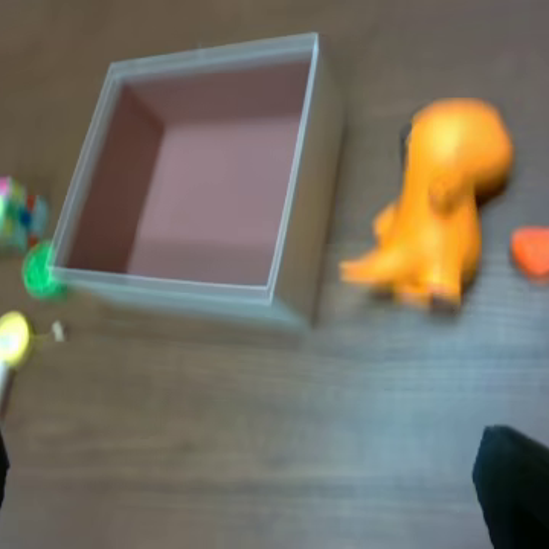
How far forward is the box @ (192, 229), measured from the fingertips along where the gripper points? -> Roughly 35.1 centimetres.
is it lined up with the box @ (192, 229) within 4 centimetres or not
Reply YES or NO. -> NO.
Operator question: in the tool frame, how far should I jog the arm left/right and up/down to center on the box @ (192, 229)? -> Left 3.9 centimetres, down 7.9 centimetres.
